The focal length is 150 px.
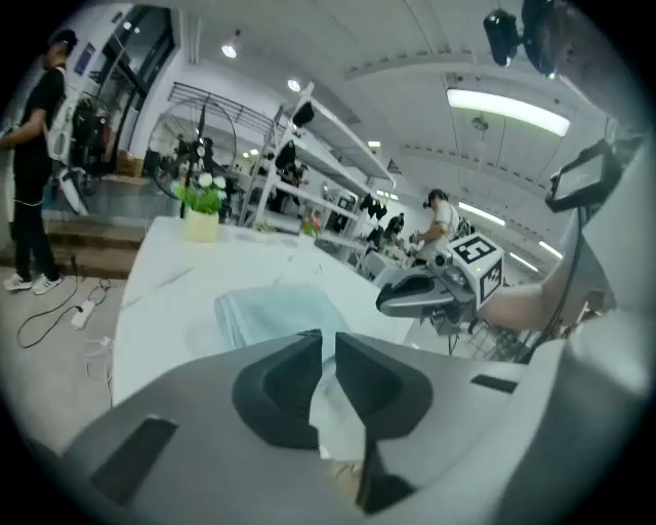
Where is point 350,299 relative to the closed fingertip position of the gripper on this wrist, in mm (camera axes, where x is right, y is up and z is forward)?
(57, -64, 324)

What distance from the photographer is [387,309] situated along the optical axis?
19.4 cm

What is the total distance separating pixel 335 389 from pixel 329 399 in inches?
0.80

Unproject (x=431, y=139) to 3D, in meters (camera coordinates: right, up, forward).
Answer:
(1.867, 2.157, 2.061)

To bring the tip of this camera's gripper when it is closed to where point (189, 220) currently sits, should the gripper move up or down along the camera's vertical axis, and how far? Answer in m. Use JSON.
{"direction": "up", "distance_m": 0.159}

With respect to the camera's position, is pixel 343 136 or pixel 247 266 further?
pixel 343 136

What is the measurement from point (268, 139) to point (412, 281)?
2036mm

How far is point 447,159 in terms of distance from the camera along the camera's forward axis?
7.206 feet

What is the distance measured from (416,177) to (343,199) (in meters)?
3.011

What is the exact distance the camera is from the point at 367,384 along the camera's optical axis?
7.3 centimetres

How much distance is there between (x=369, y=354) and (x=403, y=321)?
1.400 feet

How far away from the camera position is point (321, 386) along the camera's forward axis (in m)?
0.174

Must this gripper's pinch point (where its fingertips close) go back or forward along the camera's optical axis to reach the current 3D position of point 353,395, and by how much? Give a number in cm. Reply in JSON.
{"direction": "back", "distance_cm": 2.7}

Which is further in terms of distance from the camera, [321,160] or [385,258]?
[385,258]

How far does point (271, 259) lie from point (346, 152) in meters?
2.270

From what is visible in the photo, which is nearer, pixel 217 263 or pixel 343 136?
pixel 217 263

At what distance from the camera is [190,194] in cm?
34.5

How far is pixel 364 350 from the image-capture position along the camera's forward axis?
0.081 meters

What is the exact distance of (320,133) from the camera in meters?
1.725

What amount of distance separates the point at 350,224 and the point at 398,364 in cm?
303.0

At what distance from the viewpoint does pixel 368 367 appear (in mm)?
74

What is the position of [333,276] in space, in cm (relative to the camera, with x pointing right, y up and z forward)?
(2.2, -6.1, 54.7)

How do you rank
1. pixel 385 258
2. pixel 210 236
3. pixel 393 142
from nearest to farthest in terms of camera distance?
pixel 210 236 < pixel 385 258 < pixel 393 142

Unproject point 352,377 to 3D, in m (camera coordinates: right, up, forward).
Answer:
(0.016, -0.079, 0.087)

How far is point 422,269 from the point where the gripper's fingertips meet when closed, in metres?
0.202

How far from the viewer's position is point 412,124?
6.309 ft

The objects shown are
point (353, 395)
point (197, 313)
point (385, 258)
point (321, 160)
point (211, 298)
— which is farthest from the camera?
point (385, 258)
